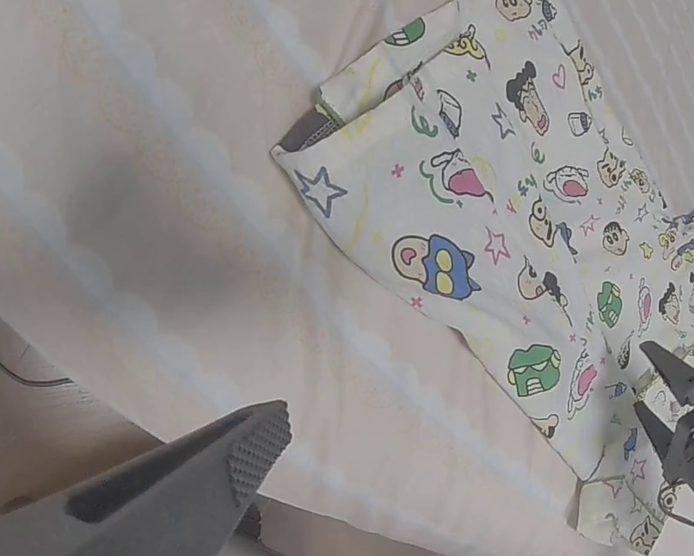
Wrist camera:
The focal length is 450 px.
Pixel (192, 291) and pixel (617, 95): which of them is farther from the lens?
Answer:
pixel (617, 95)
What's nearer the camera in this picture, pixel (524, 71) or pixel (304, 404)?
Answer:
pixel (304, 404)
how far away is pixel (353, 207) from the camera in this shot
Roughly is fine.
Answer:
230 millimetres
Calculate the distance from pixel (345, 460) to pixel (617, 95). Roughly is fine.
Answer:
444 millimetres
